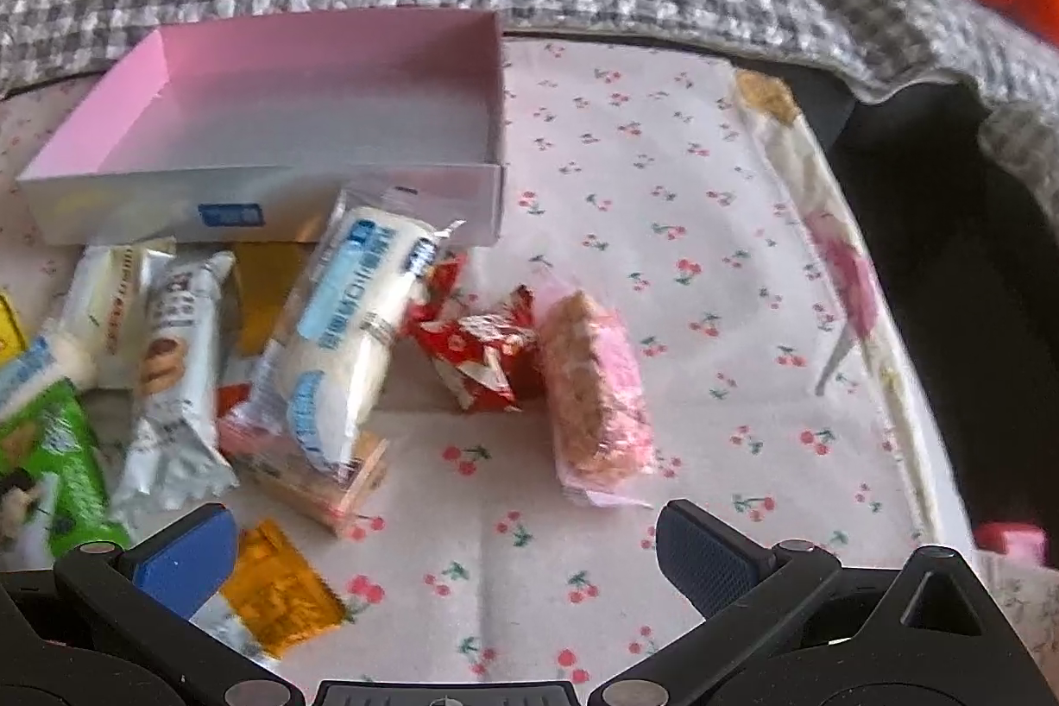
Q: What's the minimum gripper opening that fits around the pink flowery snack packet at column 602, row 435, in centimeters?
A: 3.5 centimeters
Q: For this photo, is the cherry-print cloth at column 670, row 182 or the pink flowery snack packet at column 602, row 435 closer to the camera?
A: the pink flowery snack packet
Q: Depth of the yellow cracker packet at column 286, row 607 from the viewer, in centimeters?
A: 20.0 centimeters
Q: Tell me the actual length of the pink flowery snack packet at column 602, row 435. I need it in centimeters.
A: 8.4 centimeters
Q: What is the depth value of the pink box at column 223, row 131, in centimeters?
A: 37.8 centimeters
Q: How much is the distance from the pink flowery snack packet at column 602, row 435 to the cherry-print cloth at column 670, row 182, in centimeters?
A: 19.9 centimeters
